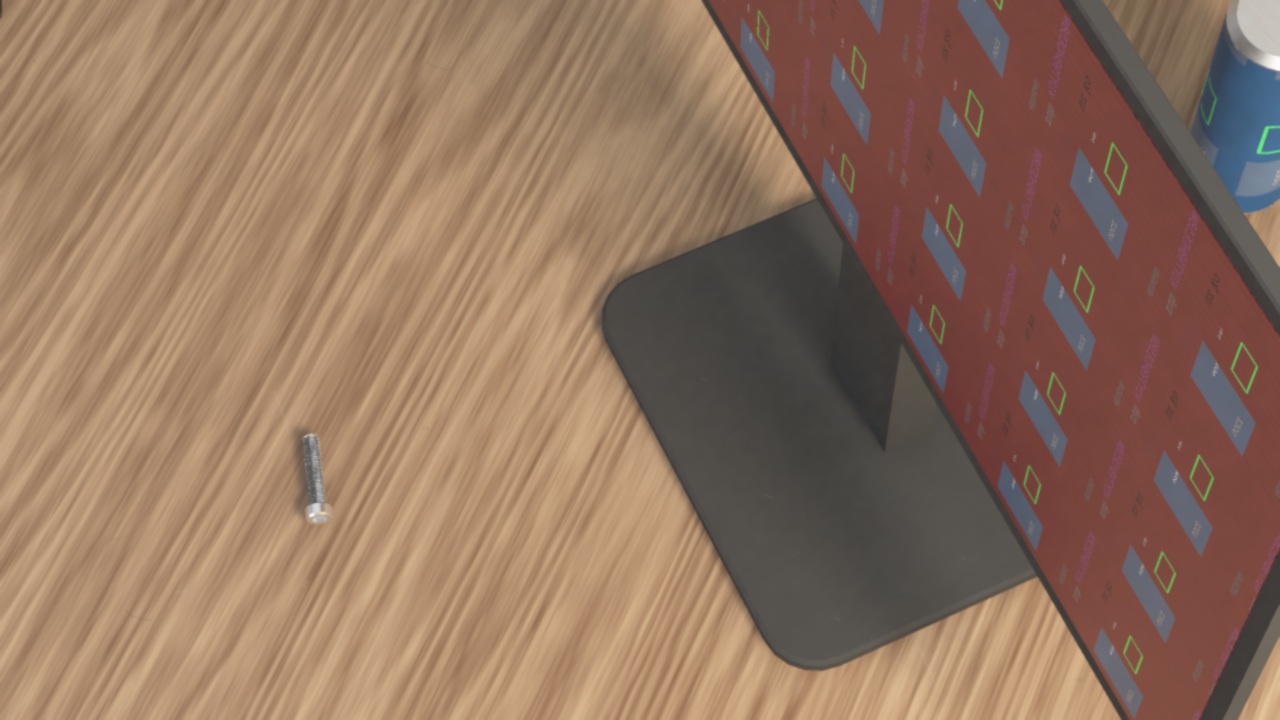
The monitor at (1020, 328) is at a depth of 104 cm.
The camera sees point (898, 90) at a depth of 106 cm.
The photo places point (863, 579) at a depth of 129 cm.
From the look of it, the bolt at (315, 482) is 132 cm from the camera.
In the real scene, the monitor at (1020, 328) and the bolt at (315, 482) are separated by 41 cm, point to point.
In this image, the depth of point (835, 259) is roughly 137 cm.
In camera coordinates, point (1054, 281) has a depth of 98 cm.
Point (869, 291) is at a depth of 124 cm.
